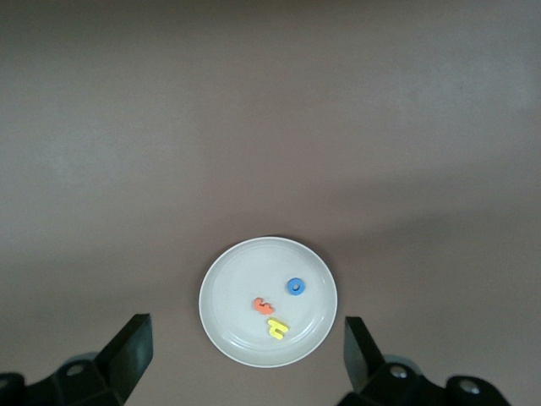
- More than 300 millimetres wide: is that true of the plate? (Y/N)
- N
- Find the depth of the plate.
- about 488 millimetres
